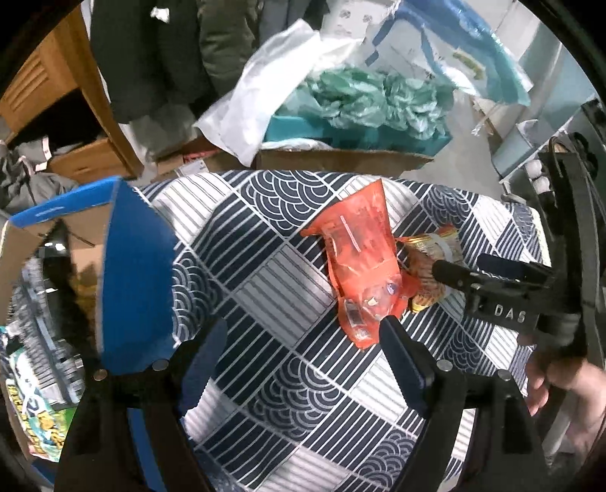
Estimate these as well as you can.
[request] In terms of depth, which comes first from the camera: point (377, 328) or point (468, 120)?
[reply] point (377, 328)
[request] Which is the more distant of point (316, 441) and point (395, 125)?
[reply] point (395, 125)
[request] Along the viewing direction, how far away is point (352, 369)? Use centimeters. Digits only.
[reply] 20.1
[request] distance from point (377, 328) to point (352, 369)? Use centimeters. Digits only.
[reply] 4.8
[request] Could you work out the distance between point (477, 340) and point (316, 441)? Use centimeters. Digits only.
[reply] 23.6
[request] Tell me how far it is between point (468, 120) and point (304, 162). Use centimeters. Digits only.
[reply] 29.1
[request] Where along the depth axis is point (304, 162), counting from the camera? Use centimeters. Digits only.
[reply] 36.1
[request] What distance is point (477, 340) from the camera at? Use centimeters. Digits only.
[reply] 22.7
